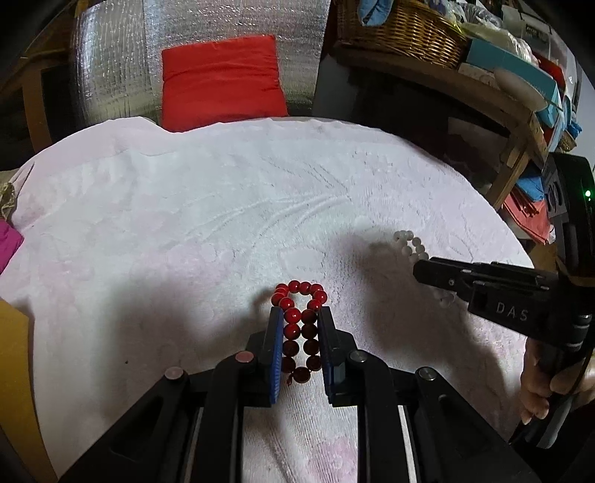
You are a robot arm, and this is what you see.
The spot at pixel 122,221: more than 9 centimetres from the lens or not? yes
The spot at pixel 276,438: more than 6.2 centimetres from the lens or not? yes
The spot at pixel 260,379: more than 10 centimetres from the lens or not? no
